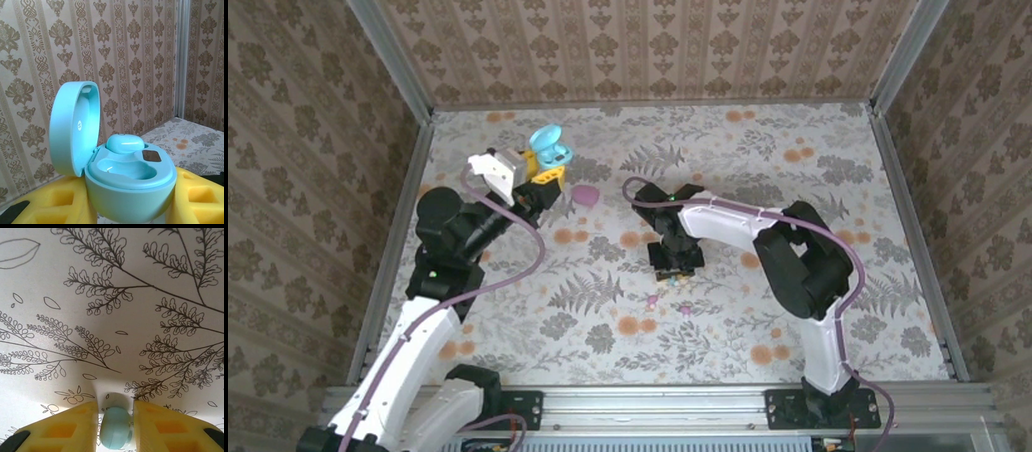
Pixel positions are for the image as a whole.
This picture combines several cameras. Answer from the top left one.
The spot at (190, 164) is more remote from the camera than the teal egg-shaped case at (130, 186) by 52.5 cm.
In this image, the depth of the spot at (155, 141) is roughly 73.9 cm.
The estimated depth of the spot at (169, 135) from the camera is 76.9 cm.
